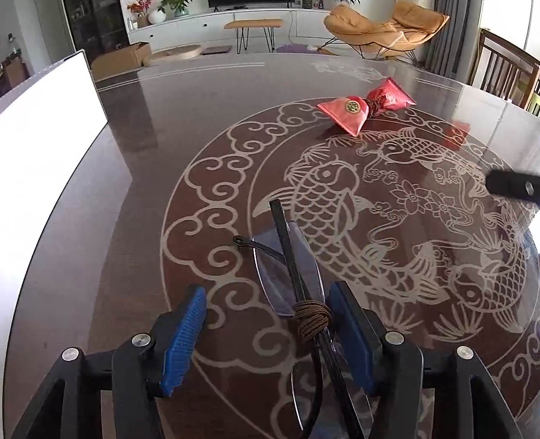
Q1. How much distance separates the camera from point [66, 185]? No need to be exact.
A1. 18 centimeters

Q2. How much distance separates the camera from point [276, 408]? No need to be exact.
A2. 9 centimeters

Q3. How much distance separates the camera from point [266, 280]? No need to be exact.
A3. 13 centimeters

Q4. How much distance separates the camera from point [221, 312]? No need to be exact.
A4. 12 centimeters

Q5. How much distance separates the camera from point [249, 257]? No need to be exact.
A5. 13 centimeters

Q6. How much distance separates the camera from point [223, 101]? No need to be exact.
A6. 25 centimeters

